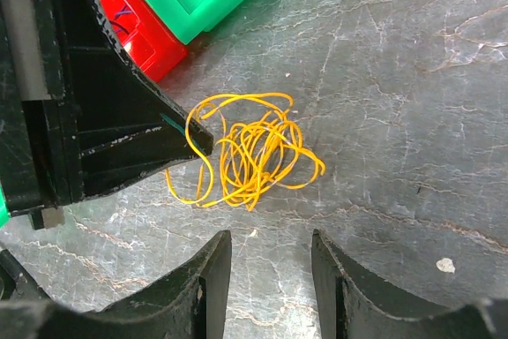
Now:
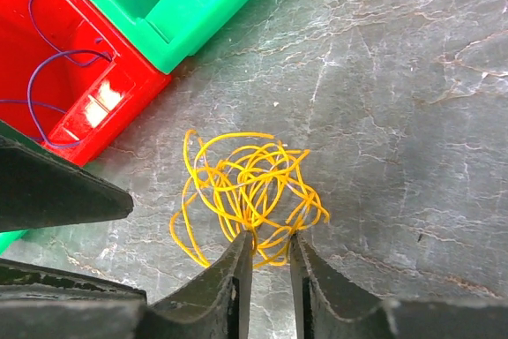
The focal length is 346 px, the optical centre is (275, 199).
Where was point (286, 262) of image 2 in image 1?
[293, 218]
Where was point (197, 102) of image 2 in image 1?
[212, 75]
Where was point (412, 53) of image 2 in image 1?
[416, 28]
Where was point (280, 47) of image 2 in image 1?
[293, 23]
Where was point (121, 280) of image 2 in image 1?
[129, 242]
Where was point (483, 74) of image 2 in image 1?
[480, 45]
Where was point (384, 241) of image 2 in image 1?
[386, 194]
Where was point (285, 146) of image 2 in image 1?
[295, 113]
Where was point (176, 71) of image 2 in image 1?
[193, 44]
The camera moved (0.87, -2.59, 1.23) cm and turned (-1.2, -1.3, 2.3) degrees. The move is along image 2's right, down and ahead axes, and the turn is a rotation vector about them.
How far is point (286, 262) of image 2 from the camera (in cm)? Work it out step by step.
Same point in image 1: (293, 218)
Lens distortion: small
Corrected for the turn = (293, 218) rotated by (1.2, 1.3, -2.3) degrees = (301, 210)
Shift in y = 210 − 262 = -52 px
Pixels from centre = 210 − 199 = 11 px
Depth = (focal length × move down − pixels from centre × move ahead) / shift = (346 × (-2.59) − 11 × 1.23) / (-52) = (-896.14 − 13.53) / (-52) = -909.67 / (-52) = 17.5 cm
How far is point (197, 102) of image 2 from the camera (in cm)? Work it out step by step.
Same point in image 1: (212, 75)
Lens distortion: small
Corrected for the turn = (212, 75) rotated by (1.2, 1.3, -2.3) degrees = (215, 70)
Shift in y = 70 − 102 = -32 px
Pixels from centre = 70 − 199 = -129 px
Depth = (focal length × move down − pixels from centre × move ahead) / shift = (346 × (-2.59) − (-129) × 1.23) / (-32) = (-896.14 − (-158.67)) / (-32) = -737.47 / (-32) = 23.0 cm
